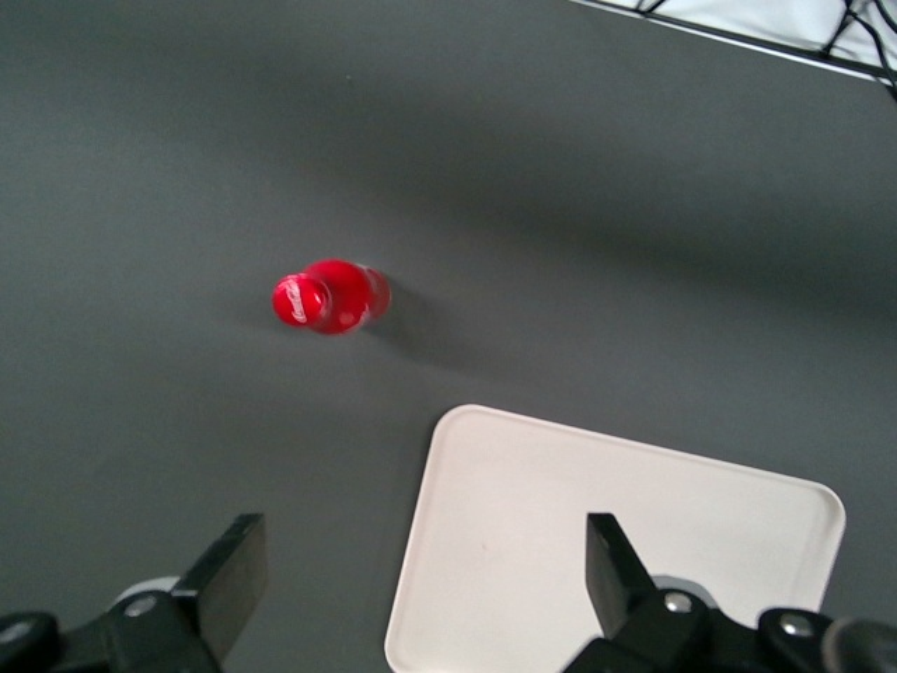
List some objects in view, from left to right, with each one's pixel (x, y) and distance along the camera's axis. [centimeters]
1. red bottle: [330, 296]; 32.1 cm
2. white plastic tray: [492, 579]; 49.8 cm

